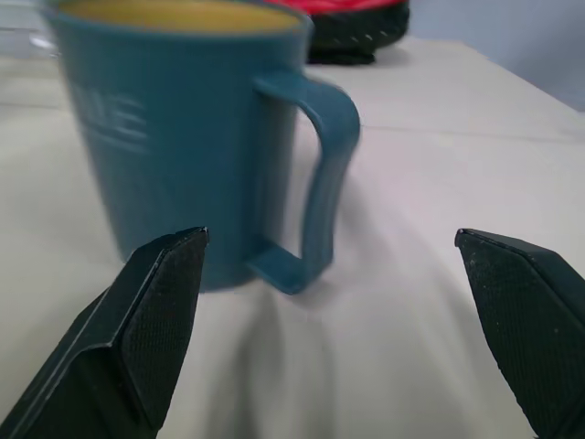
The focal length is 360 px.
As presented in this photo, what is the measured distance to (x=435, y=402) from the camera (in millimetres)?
115

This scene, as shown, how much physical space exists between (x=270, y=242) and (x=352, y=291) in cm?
4.0

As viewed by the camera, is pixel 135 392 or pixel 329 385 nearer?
pixel 135 392

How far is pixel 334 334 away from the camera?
13.4 centimetres

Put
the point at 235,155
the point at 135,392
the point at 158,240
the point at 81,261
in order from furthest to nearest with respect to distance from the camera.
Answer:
the point at 81,261 > the point at 235,155 > the point at 158,240 > the point at 135,392

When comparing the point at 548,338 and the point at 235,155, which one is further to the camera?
the point at 235,155

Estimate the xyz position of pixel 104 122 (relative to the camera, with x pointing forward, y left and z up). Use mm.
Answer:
(105, 54, 28)

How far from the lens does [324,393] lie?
4.59 inches

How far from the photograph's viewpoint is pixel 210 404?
11.1 centimetres

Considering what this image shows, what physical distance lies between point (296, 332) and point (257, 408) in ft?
0.100

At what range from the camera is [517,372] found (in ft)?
0.242

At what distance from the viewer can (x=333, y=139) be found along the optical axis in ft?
0.347

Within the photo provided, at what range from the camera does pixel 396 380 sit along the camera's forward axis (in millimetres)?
121

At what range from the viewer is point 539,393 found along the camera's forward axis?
0.221 feet

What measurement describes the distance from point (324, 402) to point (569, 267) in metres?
0.079

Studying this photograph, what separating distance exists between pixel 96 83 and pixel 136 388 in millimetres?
81

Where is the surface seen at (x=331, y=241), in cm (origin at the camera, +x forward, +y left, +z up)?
(14.2, -1.7, -0.9)

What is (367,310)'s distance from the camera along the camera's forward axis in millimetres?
143

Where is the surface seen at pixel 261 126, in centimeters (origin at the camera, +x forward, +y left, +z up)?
(11.3, 0.8, 2.9)

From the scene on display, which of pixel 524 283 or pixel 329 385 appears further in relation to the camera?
pixel 329 385

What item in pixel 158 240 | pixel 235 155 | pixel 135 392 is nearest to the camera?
pixel 135 392

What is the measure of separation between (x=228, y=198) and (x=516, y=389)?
9.3cm
